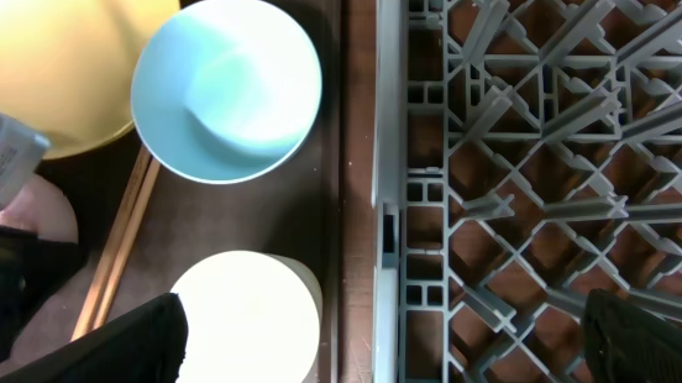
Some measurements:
| remaining stroke from the gripper tips to the wooden chopstick at 100,284 | 6 inches. |
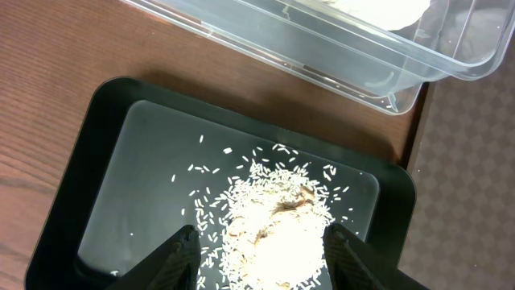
| remaining stroke from the gripper tips to the black tray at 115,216 | 4 inches. |
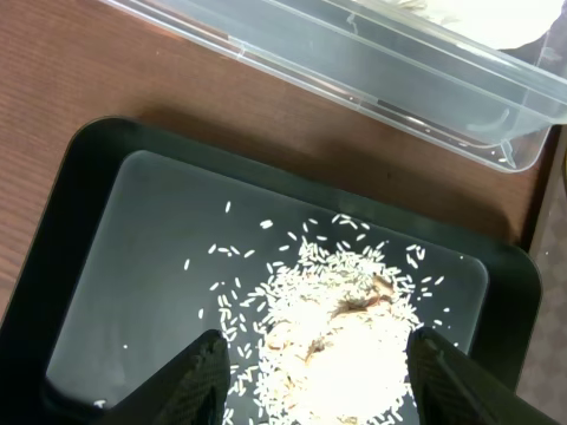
| remaining stroke from the gripper tips to the black tray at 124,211 | 6 inches. |
